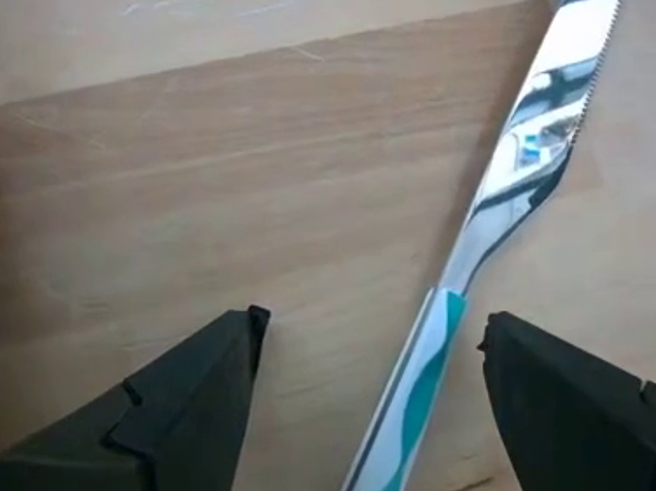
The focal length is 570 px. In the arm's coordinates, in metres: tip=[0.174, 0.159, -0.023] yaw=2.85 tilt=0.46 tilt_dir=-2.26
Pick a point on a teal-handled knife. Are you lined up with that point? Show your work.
Teal-handled knife: at (471, 266)
Going straight down, the gripper lands at: (381, 341)
Error right in the picture ≈ 0.014 m
Error up in the picture ≈ 0.014 m
Picture right, in the arm's axes = (cos(yaw), sin(yaw)) = (cos(2.85), sin(2.85)) = (-0.958, 0.287)
Picture up, in the arm's axes = (-sin(yaw), cos(yaw)) = (-0.287, -0.958)
Move = error right × picture right + error up × picture up = 0.014 × (-0.958, 0.287) + 0.014 × (-0.287, -0.958) = (-0.017, -0.009) m
Target = tip + move = (0.174, 0.159) + (-0.017, -0.009) = (0.157, 0.150) m
Distance to move = √((-0.017)² + (-0.009)²) = 0.019 m
Lined up (within 0.02 m)? 0.019 < 0.02, so yes
